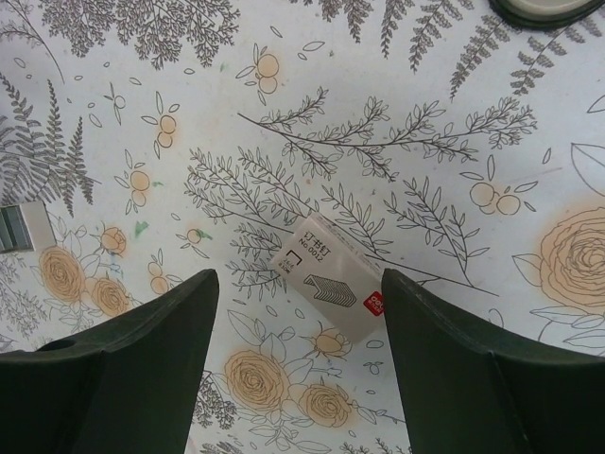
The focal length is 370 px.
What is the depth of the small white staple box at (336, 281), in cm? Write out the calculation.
Real span ≈ 3.2 cm
Edges: (314, 305), (362, 254)
Apparent span = √((362 - 314)² + (305 - 254)²) = 70 px
Distance = focal length · real span / apparent span = 370 · 3.2 / 70 = 16.9 cm
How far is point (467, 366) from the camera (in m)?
0.07
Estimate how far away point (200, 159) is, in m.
0.18
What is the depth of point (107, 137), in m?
0.20
